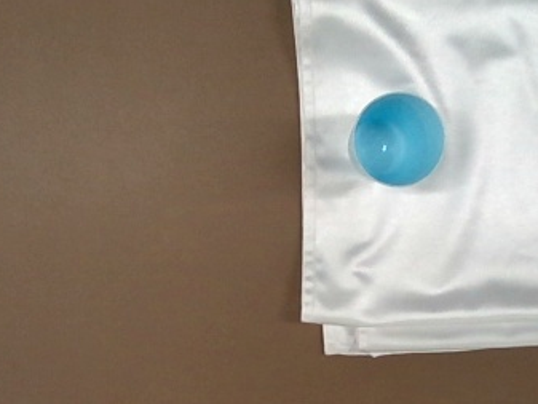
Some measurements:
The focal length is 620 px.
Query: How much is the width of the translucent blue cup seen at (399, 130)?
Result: 7.2 centimeters.
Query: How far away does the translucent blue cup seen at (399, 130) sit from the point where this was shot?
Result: 48.5 centimeters.
